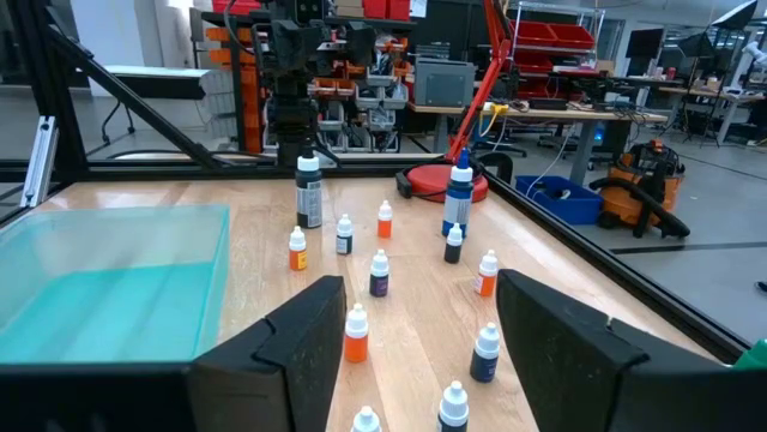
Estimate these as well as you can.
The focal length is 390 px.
- State which side of the image the bottle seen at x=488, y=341 should be moved toward to align with the gripper.
= left
- To place the bottle at the white dropper cap seen at x=296, y=235, which direction across the image would it travel, left or right?
= left
- Tell me whether the bottle needs to go down or up in the image to reach the white dropper cap seen at x=296, y=235.
= up
- Seen from the camera, does the bottle have to move closer or farther to get over to the white dropper cap seen at x=296, y=235?
= farther
